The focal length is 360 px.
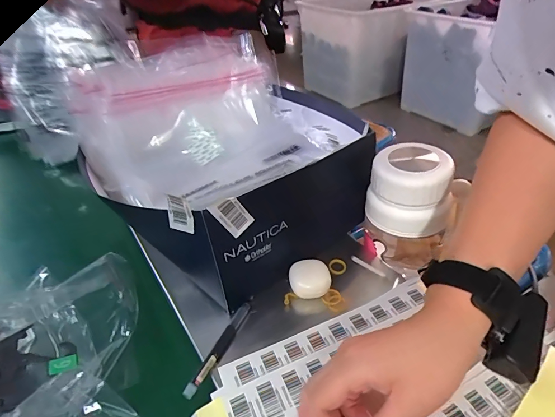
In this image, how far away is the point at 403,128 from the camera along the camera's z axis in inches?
86.34

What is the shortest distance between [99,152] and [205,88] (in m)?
0.180

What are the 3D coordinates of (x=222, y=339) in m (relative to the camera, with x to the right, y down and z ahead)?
(-0.055, 0.132, 0.362)

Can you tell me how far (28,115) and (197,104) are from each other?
1.126 ft

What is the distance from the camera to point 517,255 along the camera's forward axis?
0.276 metres

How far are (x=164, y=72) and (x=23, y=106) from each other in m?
0.333

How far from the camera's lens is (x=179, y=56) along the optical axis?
504 mm

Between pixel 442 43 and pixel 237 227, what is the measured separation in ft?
6.493

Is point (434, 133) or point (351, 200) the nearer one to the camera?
point (351, 200)

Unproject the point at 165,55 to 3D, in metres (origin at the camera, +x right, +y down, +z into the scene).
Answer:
(-0.152, -0.207, 0.486)

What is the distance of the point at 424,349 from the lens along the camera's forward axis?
0.258 metres

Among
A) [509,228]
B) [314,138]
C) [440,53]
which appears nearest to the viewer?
[509,228]

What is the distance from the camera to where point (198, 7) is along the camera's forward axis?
613 millimetres

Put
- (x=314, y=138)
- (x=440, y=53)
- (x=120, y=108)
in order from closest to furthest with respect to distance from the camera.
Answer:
(x=120, y=108) < (x=314, y=138) < (x=440, y=53)

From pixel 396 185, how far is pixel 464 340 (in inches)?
7.05

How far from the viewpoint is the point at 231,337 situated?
1.210 feet

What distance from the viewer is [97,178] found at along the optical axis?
1.504ft

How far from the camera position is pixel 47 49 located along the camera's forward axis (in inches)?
24.06

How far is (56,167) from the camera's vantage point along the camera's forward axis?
2.207 feet

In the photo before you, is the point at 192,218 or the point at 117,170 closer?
the point at 192,218

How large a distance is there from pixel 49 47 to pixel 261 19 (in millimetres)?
373

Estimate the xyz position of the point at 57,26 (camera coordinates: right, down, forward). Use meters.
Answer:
(-0.375, -0.309, 0.610)

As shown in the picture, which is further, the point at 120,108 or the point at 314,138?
the point at 314,138
